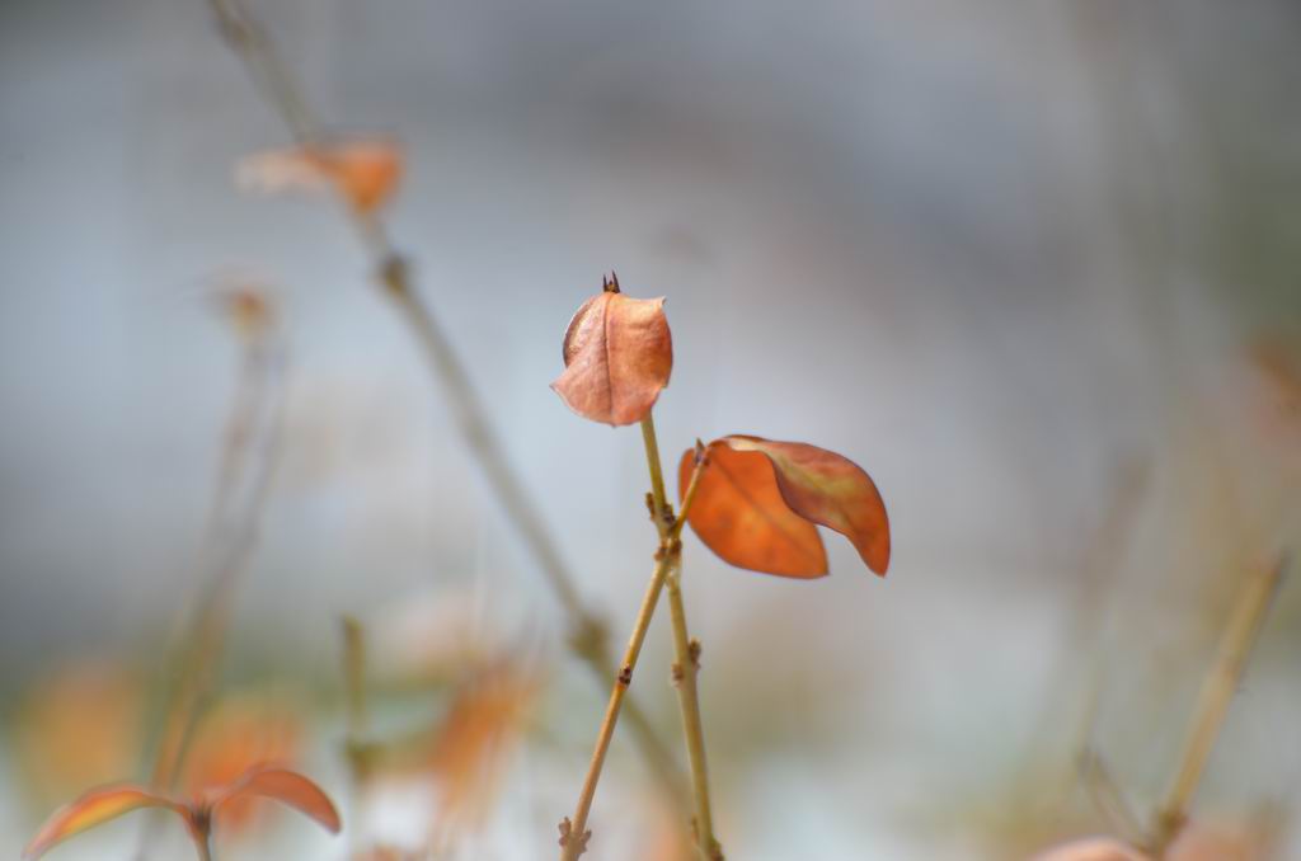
i need the depth for the red-orange leaf at bottom at 282,794
(A) 48.7cm (B) 22.2cm (C) 32.9cm
C
